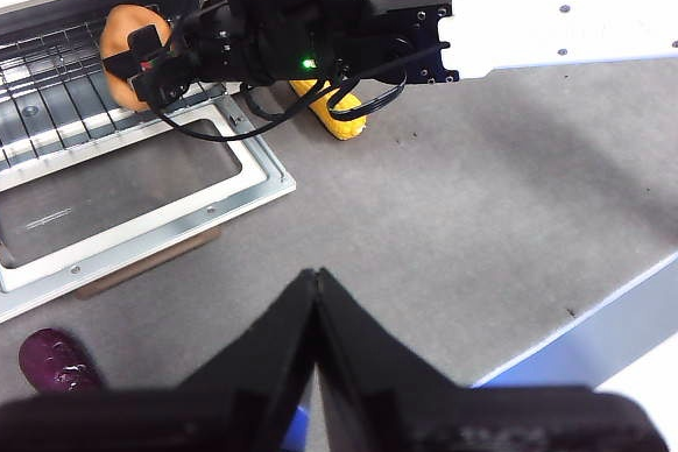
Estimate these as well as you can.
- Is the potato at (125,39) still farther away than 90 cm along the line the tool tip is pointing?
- No
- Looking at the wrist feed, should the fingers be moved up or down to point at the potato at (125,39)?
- Up
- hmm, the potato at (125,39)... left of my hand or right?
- Left
